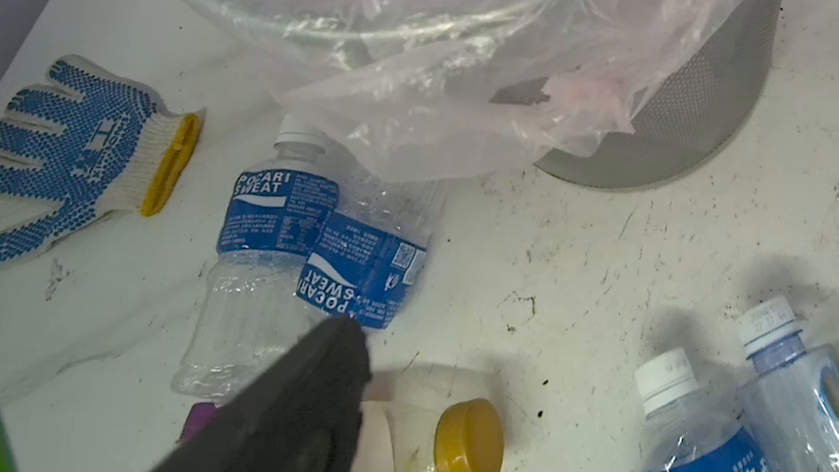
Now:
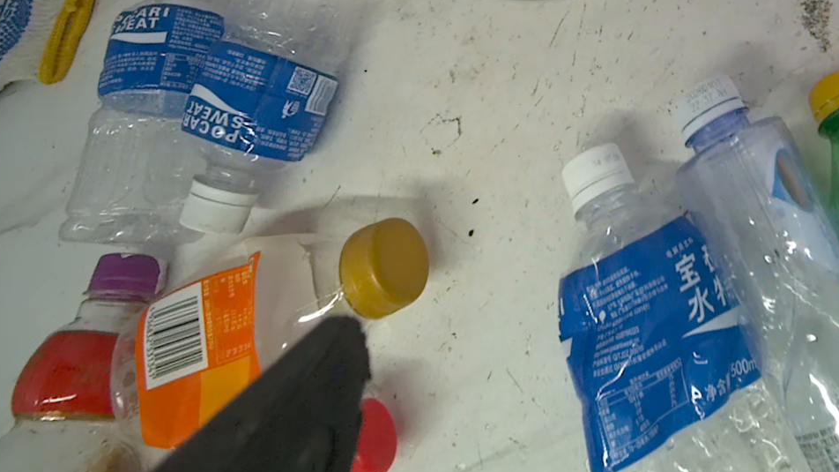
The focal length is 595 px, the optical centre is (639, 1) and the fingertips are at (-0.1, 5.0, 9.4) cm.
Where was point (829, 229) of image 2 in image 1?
out of view
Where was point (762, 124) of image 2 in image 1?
[817, 350]
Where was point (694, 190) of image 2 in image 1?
[757, 406]
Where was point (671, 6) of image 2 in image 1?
[729, 214]
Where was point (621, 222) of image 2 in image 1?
[691, 431]
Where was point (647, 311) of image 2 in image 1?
out of view
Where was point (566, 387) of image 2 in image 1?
out of view
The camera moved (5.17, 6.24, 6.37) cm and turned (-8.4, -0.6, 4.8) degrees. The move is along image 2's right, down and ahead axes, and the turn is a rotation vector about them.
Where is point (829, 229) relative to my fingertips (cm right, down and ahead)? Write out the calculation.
In image 1: out of view, so can't triangulate
Depth by eye ≈ 23.7 cm
Right of the camera ≈ 7.6 cm
Down from the camera ≈ 8.5 cm
Offset = (right, down, depth) - fingertips = (7.6, 8.5, 23.7) - (-0.1, 5.0, 9.4) = (7.7, 3.5, 14.3) cm
Between the fingers? no
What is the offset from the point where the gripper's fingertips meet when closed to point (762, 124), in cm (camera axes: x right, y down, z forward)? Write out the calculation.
In image 1: (817, 350)
Lens distortion: small, but non-square pixels can throw off triangulation
Depth by eye ≈ 25.3 cm
Right of the camera ≈ 5.2 cm
Down from the camera ≈ 4.9 cm
Offset = (right, down, depth) - fingertips = (5.2, 4.9, 25.3) - (-0.1, 5.0, 9.4) = (5.3, -0.1, 15.9) cm
Between the fingers? no
